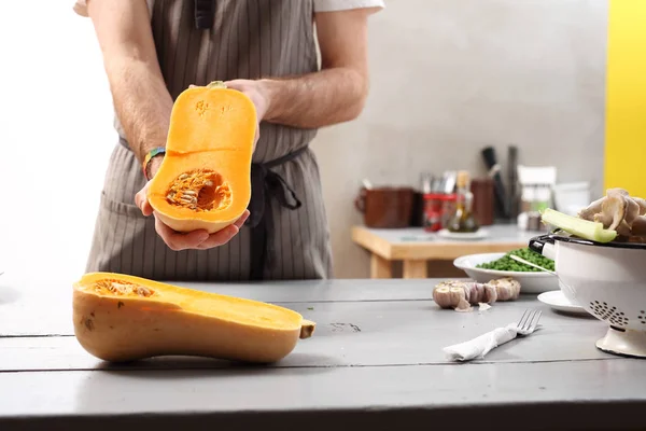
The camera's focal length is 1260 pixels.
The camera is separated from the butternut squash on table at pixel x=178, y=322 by 1.46 m.
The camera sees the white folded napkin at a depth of 1.51 m.
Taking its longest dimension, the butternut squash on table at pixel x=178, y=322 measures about 0.28 m.
